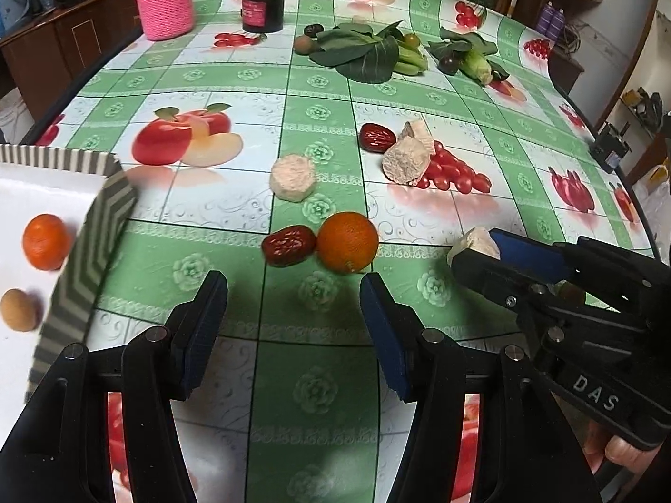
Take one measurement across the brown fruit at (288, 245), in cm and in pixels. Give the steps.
Physical size ≈ 1.9 cm
Edges: (283, 228), (295, 263)
Size in pixels = √((295 - 283)² + (263 - 228)²) = 37 px
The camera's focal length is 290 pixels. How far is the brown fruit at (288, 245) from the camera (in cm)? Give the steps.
Distance from the camera = focal length · physical size / size in pixels = 290 · 1.9 / 37 = 14.9 cm
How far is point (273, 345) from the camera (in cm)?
12.9
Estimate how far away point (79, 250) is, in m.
0.110
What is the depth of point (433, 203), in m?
0.185
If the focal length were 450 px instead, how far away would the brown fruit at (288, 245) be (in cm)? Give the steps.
Distance from the camera = focal length · physical size / size in pixels = 450 · 1.9 / 37 = 23.1 cm
